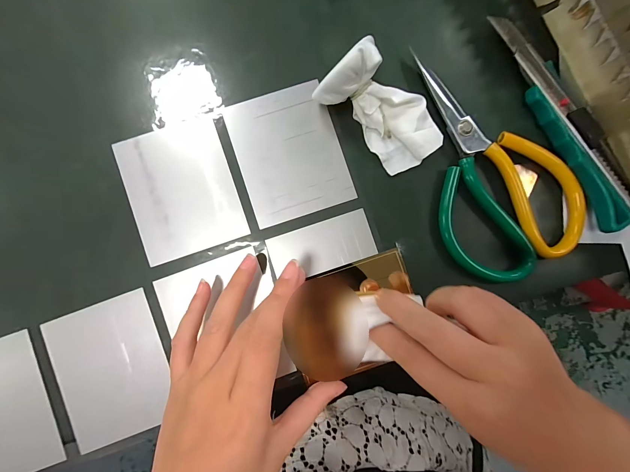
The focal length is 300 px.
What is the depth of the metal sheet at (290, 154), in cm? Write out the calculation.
Endpoints: (267, 94), (307, 214)
Actual size ≈ 10.0 cm
Size in the image = √((307 - 267)² + (214 - 94)²) = 126 px
Distance = focal length × actual size / size in the image = 300 × 10.0 / 126 = 23.8 cm
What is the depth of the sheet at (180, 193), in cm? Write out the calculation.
Endpoints: (160, 129), (200, 250)
Actual size ≈ 10.1 cm
Size in the image = √((200 - 160)² + (250 - 129)²) = 127 px
Distance = focal length × actual size / size in the image = 300 × 10.1 / 127 = 23.9 cm
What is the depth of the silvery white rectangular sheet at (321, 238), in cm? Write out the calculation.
Endpoints: (270, 262), (370, 229)
Actual size ≈ 8.2 cm
Size in the image = √((370 - 270)² + (262 - 229)²) = 105 px
Distance = focal length × actual size / size in the image = 300 × 8.2 / 105 = 23.4 cm
